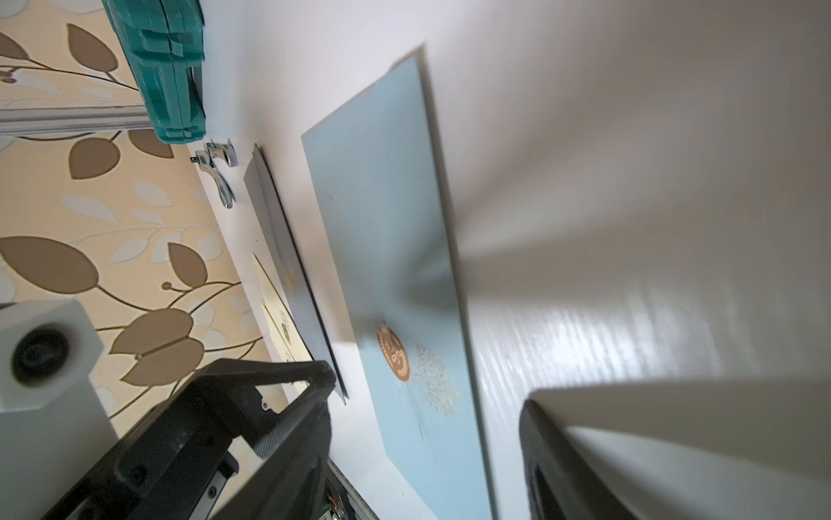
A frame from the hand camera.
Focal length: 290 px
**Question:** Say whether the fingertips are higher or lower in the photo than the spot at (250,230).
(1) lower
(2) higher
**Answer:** (1) lower

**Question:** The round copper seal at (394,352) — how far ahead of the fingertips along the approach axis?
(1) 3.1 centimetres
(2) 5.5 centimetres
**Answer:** (2) 5.5 centimetres

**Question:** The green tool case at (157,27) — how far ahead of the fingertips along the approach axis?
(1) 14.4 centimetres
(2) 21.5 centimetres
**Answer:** (2) 21.5 centimetres

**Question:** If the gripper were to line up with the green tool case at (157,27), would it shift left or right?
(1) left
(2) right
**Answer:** (1) left

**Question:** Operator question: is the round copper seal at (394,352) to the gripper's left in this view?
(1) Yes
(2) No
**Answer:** (1) Yes

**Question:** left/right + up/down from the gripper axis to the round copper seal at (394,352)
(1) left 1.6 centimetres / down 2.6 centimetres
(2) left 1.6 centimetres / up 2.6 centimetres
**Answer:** (1) left 1.6 centimetres / down 2.6 centimetres

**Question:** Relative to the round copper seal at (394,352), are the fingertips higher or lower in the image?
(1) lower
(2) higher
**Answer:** (1) lower

